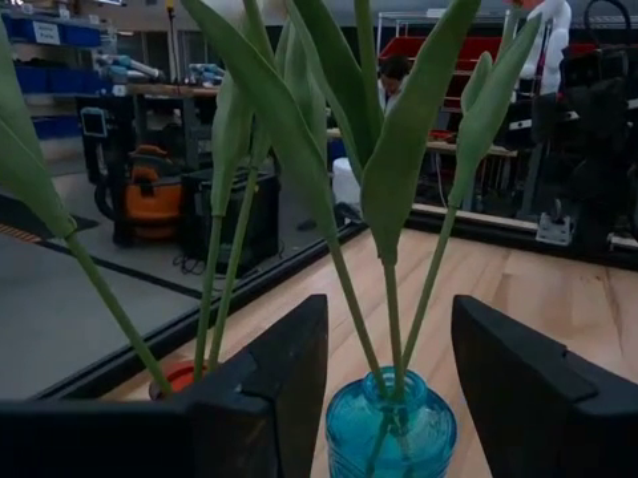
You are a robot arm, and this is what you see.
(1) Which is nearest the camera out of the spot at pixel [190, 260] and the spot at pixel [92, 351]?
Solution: spot at pixel [92, 351]
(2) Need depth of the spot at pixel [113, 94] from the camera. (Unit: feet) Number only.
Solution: 12.0
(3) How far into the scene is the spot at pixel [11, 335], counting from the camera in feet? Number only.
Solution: 6.5
